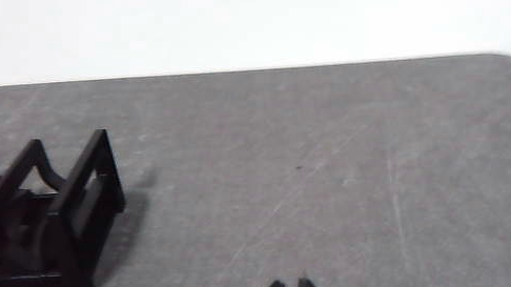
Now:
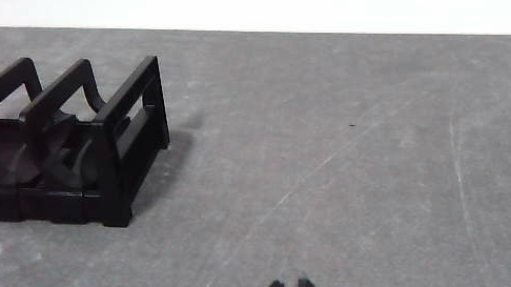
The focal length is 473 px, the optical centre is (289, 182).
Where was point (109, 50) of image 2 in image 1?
[59, 108]
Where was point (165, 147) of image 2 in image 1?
[121, 211]
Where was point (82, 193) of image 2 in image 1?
[43, 275]
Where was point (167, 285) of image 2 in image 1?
out of view
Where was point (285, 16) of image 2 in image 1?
[229, 56]
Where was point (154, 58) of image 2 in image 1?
[103, 131]
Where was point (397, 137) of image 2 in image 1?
[341, 176]
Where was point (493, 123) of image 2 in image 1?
[427, 153]
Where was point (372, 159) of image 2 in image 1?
[318, 202]
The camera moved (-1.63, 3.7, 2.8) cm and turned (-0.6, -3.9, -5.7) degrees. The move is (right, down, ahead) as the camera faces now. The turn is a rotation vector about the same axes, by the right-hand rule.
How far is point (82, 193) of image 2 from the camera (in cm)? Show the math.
In image 1: (43, 275)
Lens distortion: small
With the camera's turn undone = (43, 275) rotated by (0.6, 3.9, 5.7) degrees = (76, 244)
Shift in y = 244 - 193 = 51 px
Pixels from centre = 244 - 182 = 62 px
Depth = (focal length · move down - pixels from centre · move ahead) / shift = (473 · 3.7 - 62 · 2.8) / 51 = (1750.1 - 173.6) / 51 = 1576.5 / 51 = 30.9 cm
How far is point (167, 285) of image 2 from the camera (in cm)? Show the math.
In image 1: out of view, so can't triangulate
Depth by eye ≈ 27.8 cm
